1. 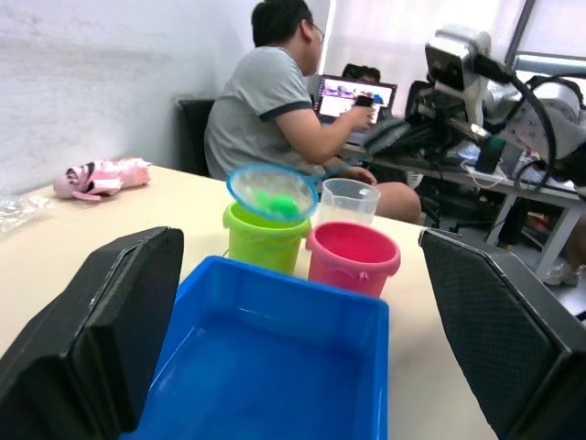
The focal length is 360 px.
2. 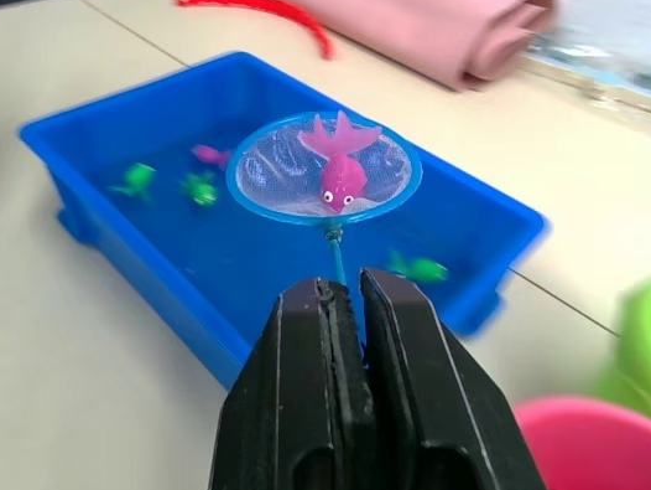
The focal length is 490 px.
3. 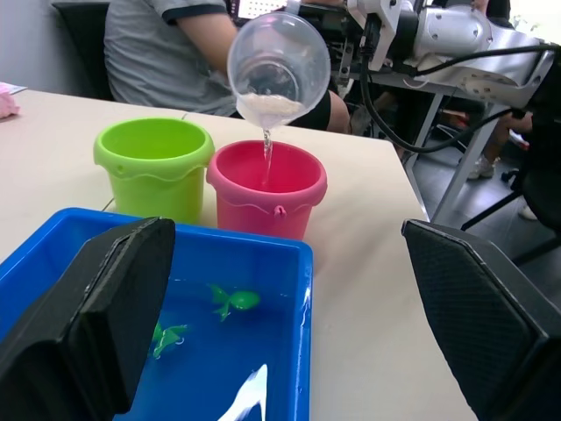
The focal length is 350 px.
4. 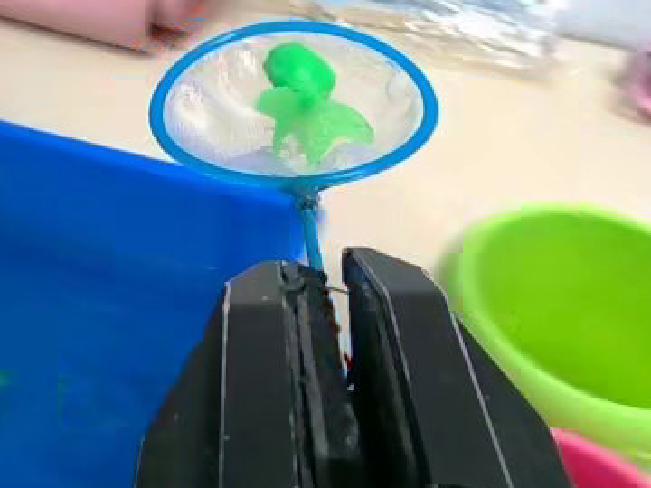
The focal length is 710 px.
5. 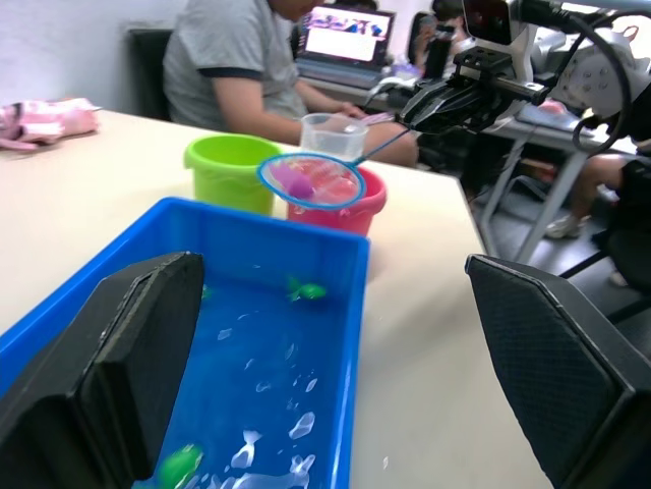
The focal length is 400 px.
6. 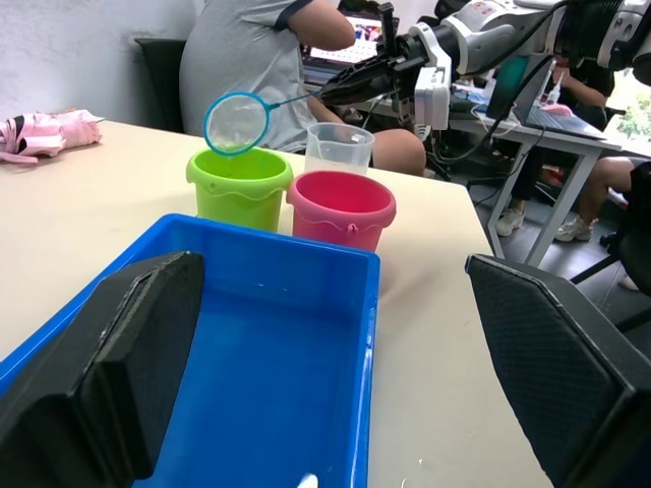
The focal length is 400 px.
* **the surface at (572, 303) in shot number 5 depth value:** 0.069 m
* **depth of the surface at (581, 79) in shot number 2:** 0.601 m
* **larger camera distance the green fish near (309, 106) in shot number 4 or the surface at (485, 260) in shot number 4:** the surface at (485, 260) in shot number 4
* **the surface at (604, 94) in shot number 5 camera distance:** 0.349 m
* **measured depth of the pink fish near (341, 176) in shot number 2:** 0.191 m
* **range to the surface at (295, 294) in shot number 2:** 0.079 m
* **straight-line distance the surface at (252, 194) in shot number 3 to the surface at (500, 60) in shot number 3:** 0.268 m
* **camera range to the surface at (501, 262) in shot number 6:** 0.088 m
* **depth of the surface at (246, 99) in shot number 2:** 0.427 m
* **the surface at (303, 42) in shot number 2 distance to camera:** 0.643 m
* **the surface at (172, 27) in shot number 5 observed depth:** 1.035 m
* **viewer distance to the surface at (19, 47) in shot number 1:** 0.585 m
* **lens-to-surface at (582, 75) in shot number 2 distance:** 0.604 m
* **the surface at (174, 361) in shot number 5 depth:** 0.078 m
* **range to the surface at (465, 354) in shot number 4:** 0.069 m
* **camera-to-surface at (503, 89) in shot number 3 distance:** 0.344 m
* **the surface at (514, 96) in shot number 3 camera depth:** 0.345 m
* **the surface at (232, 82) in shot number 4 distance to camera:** 0.196 m
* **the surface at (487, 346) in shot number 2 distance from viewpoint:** 0.312 m
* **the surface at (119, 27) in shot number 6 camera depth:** 0.864 m
